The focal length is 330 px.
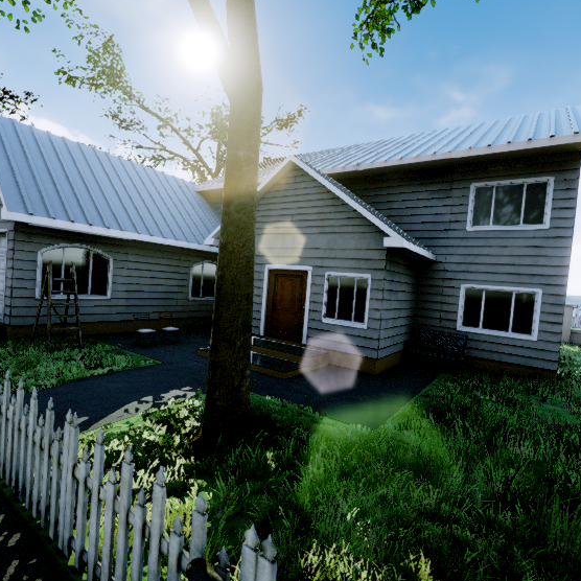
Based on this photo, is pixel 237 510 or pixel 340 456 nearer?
pixel 237 510

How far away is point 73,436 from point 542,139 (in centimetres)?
1110

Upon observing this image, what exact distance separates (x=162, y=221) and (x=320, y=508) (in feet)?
38.4

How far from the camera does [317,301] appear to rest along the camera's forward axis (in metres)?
9.36

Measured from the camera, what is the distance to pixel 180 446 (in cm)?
439

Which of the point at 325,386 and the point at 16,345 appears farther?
the point at 16,345

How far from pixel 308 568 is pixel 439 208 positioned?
10.1 metres

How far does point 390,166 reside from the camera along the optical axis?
1072cm

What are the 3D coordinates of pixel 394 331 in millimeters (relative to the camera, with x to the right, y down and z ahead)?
(2904, 1150, 9168)

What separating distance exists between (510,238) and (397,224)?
331cm

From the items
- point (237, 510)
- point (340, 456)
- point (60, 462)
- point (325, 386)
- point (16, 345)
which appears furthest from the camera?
point (16, 345)

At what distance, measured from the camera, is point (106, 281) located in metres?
11.0

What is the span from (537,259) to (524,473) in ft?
23.0

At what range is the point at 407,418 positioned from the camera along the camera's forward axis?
5.70 m

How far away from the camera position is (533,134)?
892cm

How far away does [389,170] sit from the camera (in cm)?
1110

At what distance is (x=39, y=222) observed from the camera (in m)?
9.01

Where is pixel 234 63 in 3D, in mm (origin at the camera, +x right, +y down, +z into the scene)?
(-734, -3022, 4521)

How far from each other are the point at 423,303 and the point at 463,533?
8.27 meters

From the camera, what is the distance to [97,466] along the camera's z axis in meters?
2.46

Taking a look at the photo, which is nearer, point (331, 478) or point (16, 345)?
point (331, 478)

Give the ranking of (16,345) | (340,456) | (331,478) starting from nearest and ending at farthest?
(331,478), (340,456), (16,345)

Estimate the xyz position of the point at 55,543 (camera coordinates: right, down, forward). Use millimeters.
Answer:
(-1949, 2114, 2839)
